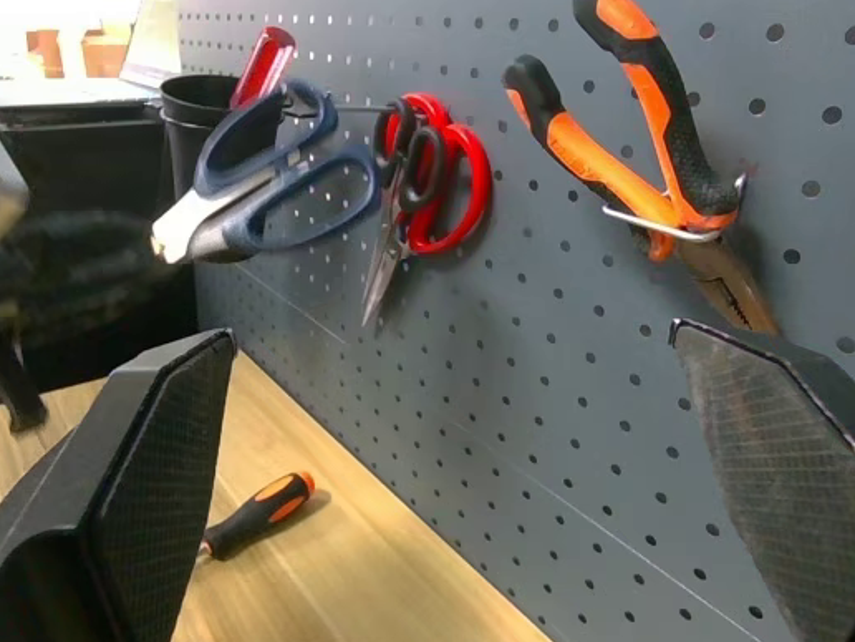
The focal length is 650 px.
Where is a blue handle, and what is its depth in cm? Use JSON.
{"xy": [219, 170], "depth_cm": 29.3}
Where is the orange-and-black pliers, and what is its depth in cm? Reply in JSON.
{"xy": [698, 206], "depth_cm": 21.3}
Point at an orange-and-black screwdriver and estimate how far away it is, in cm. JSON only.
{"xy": [282, 498], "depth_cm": 44.2}
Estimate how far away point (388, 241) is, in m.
0.40
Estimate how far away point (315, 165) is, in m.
0.29
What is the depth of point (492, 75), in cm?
31.4
